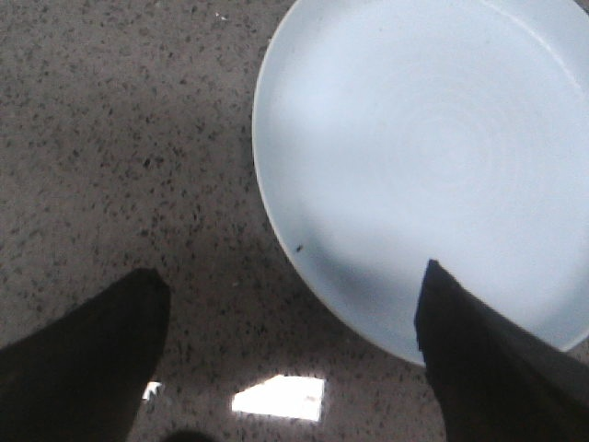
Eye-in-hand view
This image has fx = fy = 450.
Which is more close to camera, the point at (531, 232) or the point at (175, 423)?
the point at (175, 423)

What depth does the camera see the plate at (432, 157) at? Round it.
21cm

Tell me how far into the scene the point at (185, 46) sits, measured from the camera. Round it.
20cm

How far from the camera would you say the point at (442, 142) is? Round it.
22cm

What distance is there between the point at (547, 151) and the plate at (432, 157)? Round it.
6cm

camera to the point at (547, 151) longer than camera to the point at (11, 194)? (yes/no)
yes

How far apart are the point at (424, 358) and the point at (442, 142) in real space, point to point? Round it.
13cm

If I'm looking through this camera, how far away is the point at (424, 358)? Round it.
11cm

